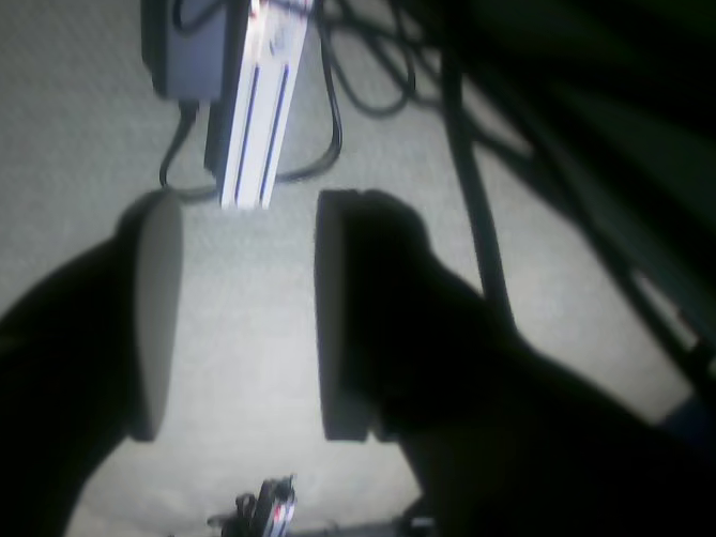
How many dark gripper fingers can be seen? Two gripper fingers can be seen.
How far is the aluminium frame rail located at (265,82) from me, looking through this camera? 57.0 cm
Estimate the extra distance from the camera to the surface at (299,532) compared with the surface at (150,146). 89.7 cm
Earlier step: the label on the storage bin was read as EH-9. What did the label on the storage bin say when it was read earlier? The storage bin's label said EH-9.
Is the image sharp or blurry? It is rather blurry and hazy, especially close to the camera.
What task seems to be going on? It isn't clear; the gripper is open with nothing held between its fingers.
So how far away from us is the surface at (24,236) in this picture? 65.7 cm
